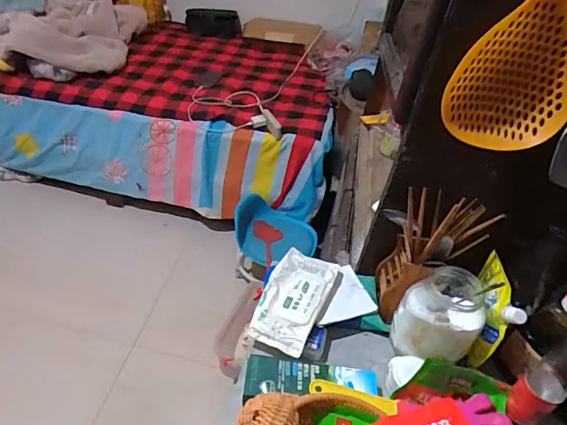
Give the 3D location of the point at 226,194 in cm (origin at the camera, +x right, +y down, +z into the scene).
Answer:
(-22.8, -7.0, 173.1)

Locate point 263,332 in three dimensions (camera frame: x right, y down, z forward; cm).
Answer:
(-3.2, 18.5, 68.1)

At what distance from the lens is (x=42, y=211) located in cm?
180.8

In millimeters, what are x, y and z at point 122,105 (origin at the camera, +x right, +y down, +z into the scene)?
(-608, -402, 1617)

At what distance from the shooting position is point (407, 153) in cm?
65.5

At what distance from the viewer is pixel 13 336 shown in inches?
58.81

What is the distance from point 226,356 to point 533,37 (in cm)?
109.0

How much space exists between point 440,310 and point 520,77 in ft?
1.05

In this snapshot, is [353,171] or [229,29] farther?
[229,29]

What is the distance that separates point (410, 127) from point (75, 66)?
1.41m

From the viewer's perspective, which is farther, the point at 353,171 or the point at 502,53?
the point at 353,171

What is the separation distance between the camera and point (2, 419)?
4.419 ft

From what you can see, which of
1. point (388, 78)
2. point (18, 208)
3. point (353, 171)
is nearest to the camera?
point (353, 171)

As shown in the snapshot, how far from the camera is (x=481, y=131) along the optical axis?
1.903 feet

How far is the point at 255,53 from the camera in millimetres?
2019

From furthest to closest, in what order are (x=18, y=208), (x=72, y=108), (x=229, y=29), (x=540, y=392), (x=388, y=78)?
(x=229, y=29) > (x=18, y=208) > (x=72, y=108) > (x=388, y=78) > (x=540, y=392)

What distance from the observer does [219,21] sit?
6.527 ft

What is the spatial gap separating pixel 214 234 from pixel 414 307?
128.4 cm

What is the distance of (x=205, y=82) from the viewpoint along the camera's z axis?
5.852 feet

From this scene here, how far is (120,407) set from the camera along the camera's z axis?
53.79 inches

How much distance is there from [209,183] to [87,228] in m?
0.56

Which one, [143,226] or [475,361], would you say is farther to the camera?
[143,226]

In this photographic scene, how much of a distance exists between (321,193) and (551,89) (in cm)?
119.3
